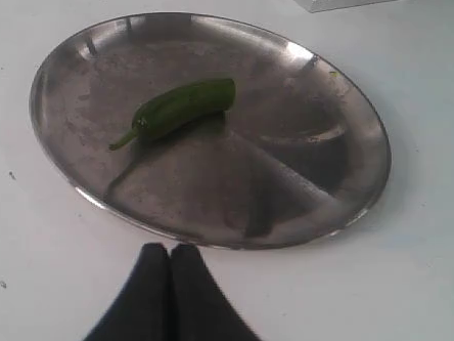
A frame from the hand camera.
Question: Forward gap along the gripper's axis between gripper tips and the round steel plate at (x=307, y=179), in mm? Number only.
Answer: 203

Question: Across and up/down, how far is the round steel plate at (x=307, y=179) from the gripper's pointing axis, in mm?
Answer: right 93; down 65

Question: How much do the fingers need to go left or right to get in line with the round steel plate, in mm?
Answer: right 93

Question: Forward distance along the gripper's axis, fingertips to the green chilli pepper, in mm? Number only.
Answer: 227

